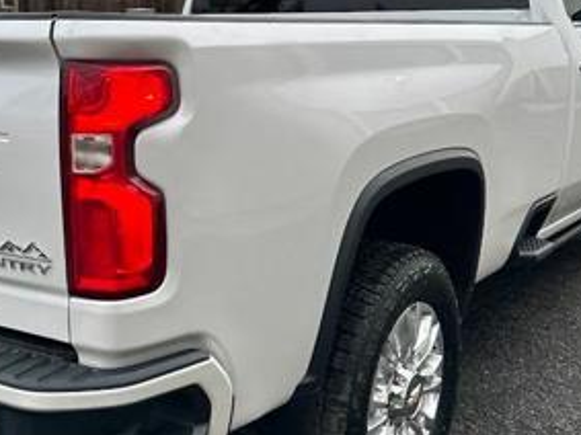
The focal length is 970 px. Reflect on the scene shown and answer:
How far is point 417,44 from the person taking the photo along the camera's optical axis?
111 inches

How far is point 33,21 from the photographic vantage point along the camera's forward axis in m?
1.88

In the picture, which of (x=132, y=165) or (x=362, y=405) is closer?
(x=132, y=165)

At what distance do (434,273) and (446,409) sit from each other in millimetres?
523

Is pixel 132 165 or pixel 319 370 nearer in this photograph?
pixel 132 165

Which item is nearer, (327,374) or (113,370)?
(113,370)

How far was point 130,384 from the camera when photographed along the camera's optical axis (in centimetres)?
191

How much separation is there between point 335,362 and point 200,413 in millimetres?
603

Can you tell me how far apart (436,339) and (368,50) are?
102cm

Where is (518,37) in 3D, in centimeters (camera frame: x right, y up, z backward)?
(80, 63, -354)

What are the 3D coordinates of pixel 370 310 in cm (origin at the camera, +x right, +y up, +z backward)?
(21, -25, -267)

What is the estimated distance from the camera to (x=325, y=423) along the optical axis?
101 inches

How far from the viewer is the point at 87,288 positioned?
1919 mm

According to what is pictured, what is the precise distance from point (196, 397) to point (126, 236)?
1.35 feet

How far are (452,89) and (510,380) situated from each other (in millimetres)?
1750

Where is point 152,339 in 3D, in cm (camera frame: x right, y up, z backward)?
(-28, -25, -196)

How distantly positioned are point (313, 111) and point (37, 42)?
0.71m

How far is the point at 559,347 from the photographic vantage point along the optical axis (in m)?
4.74

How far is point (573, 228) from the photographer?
4680 millimetres

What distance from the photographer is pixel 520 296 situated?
5.53 meters

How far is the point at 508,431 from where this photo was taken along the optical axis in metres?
3.78
